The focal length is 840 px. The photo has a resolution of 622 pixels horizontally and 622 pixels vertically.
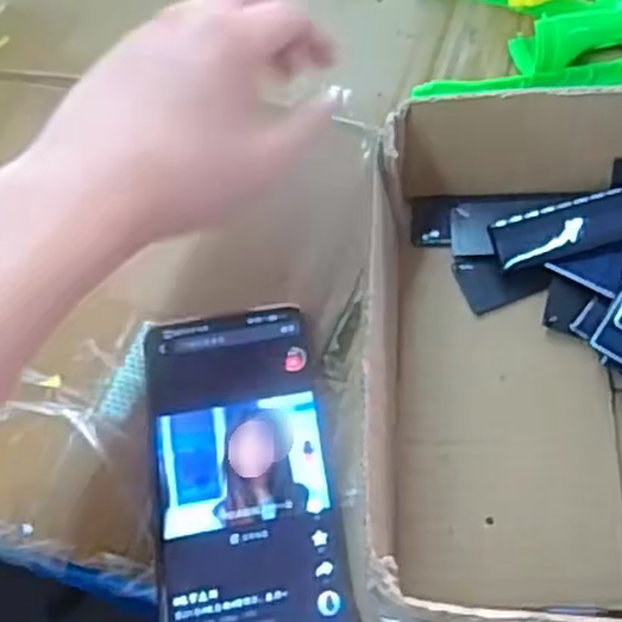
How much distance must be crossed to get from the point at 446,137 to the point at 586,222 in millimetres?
82

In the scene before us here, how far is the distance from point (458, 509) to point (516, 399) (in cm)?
5.6

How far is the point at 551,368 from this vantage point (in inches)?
15.21

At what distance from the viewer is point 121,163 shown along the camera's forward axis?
294mm

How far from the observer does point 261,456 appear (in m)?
0.384

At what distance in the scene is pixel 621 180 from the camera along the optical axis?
0.405 meters

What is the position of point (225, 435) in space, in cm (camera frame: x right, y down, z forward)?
(-3.7, 5.5, 38.8)

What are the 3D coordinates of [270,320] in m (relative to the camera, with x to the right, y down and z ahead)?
(-0.018, 0.004, 0.410)

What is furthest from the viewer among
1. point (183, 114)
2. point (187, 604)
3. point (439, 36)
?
point (439, 36)

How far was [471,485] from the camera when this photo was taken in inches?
14.58

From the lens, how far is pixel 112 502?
0.393 m

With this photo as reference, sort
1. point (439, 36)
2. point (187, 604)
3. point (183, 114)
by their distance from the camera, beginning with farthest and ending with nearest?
point (439, 36)
point (187, 604)
point (183, 114)

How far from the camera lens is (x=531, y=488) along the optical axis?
0.366m

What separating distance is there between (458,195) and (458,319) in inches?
2.72

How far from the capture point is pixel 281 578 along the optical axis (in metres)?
0.362

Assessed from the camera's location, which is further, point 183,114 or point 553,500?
point 553,500

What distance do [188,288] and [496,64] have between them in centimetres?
22.0

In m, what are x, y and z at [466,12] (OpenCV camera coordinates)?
(0.096, -0.183, 0.494)

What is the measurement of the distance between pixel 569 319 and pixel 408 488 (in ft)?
0.361

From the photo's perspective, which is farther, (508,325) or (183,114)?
(508,325)

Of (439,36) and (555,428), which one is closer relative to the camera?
(555,428)

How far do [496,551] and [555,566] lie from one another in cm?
2.5

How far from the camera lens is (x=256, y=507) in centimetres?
37.4
